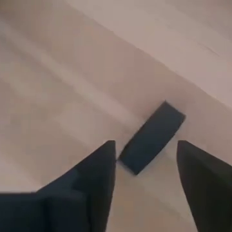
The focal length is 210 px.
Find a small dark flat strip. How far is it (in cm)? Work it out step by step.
Location: (151, 136)
Edges: (126, 167), (176, 109)
Size in the image = √((176 − 126)² + (167 − 109)²) = 77 px
Physical size ≈ 5.9 cm
Depth = focal length × physical size / size in the image = 210 × 5.9 / 77 = 16.1 cm
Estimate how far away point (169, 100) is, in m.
0.177
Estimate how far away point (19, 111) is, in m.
0.188
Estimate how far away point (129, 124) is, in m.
0.179
